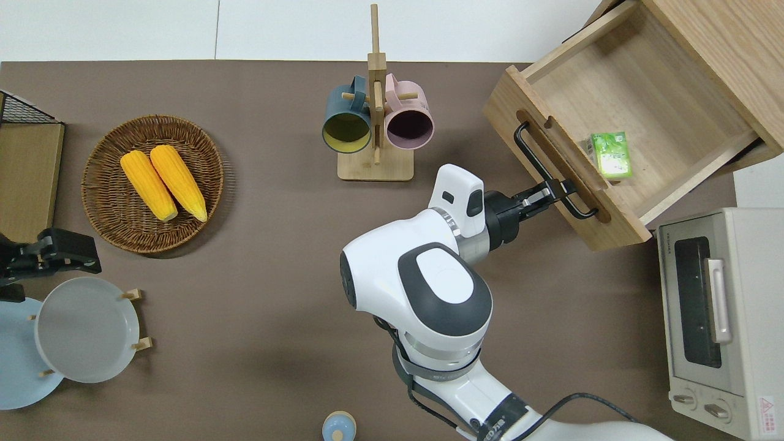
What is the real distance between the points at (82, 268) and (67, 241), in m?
0.059
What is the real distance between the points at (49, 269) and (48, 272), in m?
0.005
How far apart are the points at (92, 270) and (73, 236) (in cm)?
6.5
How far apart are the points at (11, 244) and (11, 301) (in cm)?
13.0
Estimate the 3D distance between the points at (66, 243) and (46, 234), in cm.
1.9
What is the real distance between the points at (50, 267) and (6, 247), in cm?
5.4
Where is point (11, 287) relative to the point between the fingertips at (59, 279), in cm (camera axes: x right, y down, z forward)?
-4.1, 0.7, -2.0
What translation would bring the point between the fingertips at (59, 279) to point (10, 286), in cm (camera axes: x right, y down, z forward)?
-4.1, 0.6, -2.0
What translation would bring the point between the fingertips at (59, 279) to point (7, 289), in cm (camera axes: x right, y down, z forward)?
-3.9, 0.8, -2.6
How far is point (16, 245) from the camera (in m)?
0.419
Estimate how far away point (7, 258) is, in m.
0.404
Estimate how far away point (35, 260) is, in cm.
43.3
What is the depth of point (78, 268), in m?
0.486
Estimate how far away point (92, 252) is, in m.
0.476
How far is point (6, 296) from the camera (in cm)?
48.7
